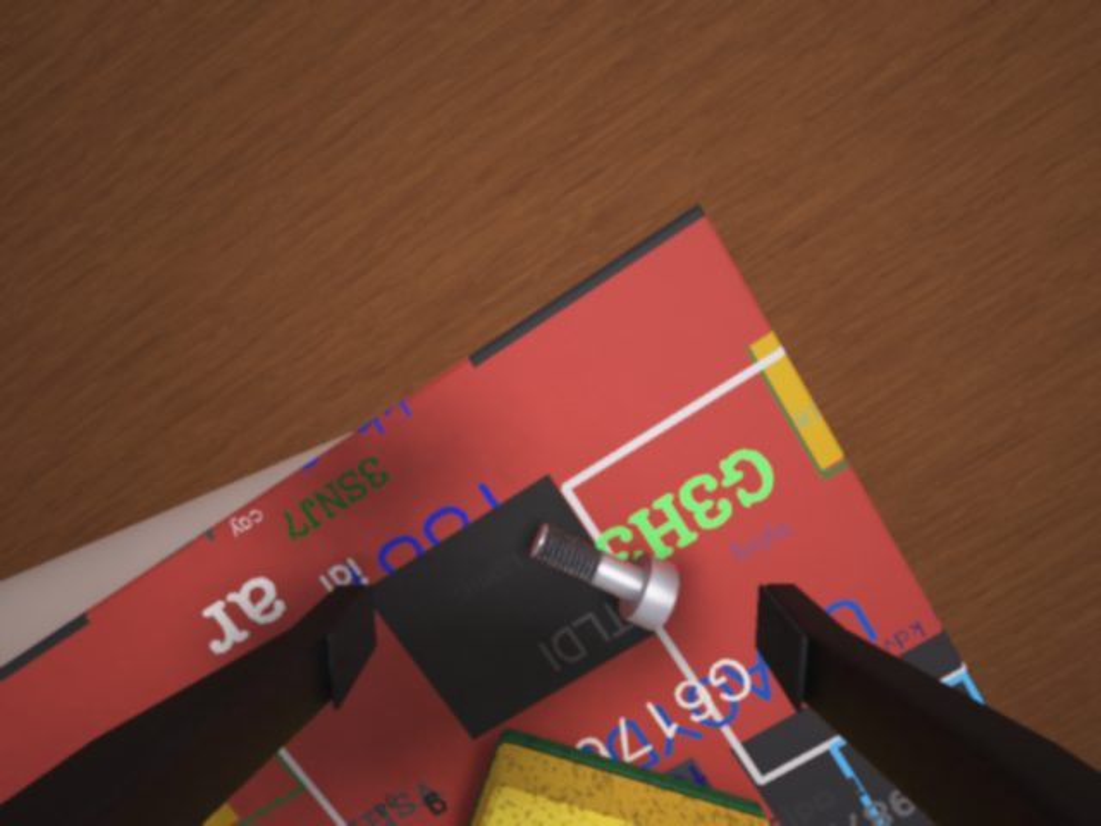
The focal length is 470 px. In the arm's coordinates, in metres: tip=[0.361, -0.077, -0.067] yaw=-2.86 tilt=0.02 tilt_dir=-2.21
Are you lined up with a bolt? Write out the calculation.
Bolt: pixel (615, 575)
Where the gripper would land: (561, 562)
Gap right in the image ≈ 0.017 m
Gap up in the image ≈ -0.004 m
Image right, in the arm's axes = (cos(yaw), sin(yaw)) = (cos(-2.86), sin(-2.86)) = (-0.961, -0.278)
Image up, in the arm's axes = (-sin(yaw), cos(yaw)) = (0.278, -0.961)
Move = gap right × image right + gap up × image up = 0.017 × (-0.961, -0.278) + (-0.004) × (0.278, -0.961) = (-0.017, -0.001) m
New position = tip + move = (0.361, -0.077) + (-0.017, -0.001) = (0.344, -0.078) m
Distance to move = √((-0.017)² + (-0.001)²) = 0.017 m
Lined up (within 0.02 m)? 0.017 < 0.02, so yes
